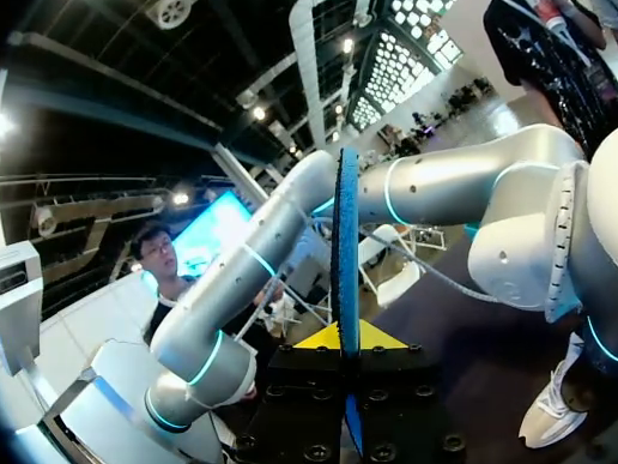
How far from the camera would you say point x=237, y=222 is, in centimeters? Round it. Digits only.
192
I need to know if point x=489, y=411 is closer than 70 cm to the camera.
yes
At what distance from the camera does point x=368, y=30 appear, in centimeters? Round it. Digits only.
546
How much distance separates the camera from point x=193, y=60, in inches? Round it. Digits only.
158
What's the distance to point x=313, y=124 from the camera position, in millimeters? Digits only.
7650
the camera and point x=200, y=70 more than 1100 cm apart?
no
